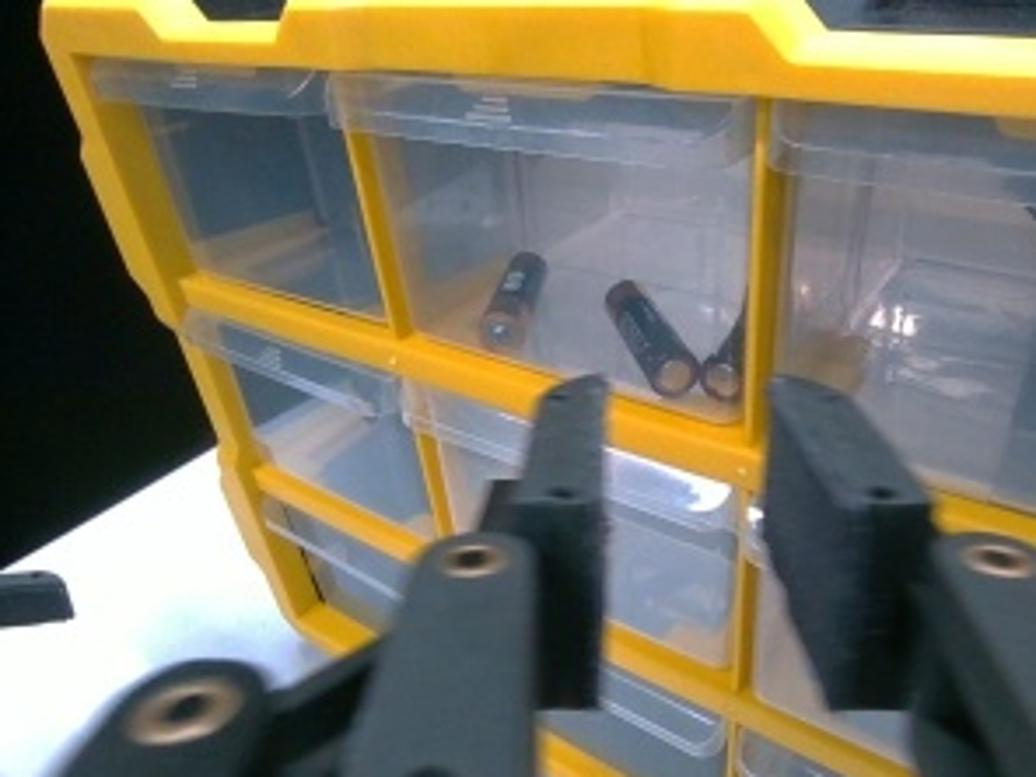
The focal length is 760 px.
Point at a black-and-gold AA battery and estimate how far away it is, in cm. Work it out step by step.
Position in the image: (656, 348)
Edges: (617, 288), (685, 390)
Size in pixels = √((685 - 617)² + (390 - 288)²) = 123 px
Real size ≈ 3.1 cm
Distance = focal length × real size / size in pixels = 760 × 3.1 / 123 = 19.2 cm
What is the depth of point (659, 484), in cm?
20.5
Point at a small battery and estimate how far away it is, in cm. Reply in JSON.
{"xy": [722, 365], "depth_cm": 18.5}
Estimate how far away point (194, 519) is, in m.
0.504
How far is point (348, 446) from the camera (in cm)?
30.1
